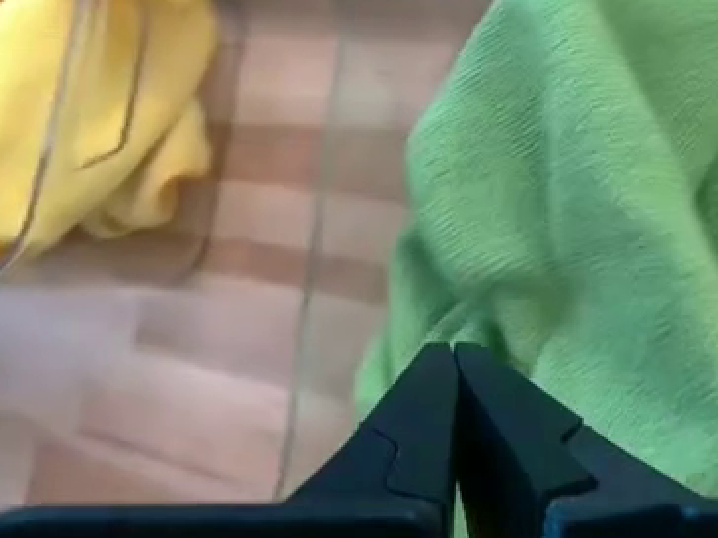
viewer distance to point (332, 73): 297 millimetres
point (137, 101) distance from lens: 250 millimetres
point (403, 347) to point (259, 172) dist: 133 millimetres
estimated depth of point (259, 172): 305 millimetres
